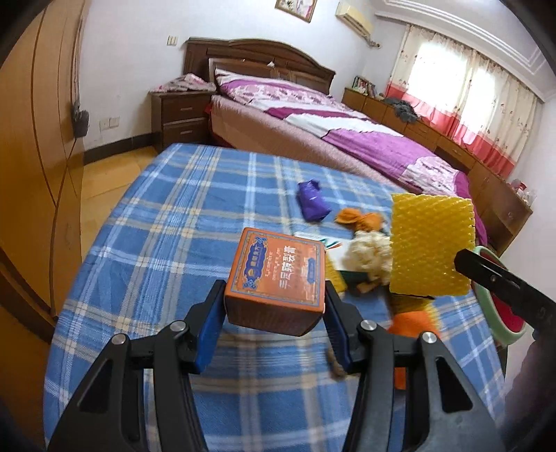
Operator: Let me know whether pixel <414, 346> is farther from the camera than 1 in.
A. No
B. Yes
Robot: B
Operator: If I'm looking through this camera, how far away is pixel <164, 270>?
A. 3 in
B. 7 in
C. 5 in
D. 2 in
Robot: B
Operator: What's the camera depth reading for pixel <350, 332>?
A. 1 in
B. 3 in
C. 6 in
D. 11 in
Robot: B
Operator: Is pixel <99, 190> set back farther from the camera than pixel <233, 317>?
A. Yes
B. No
Robot: A
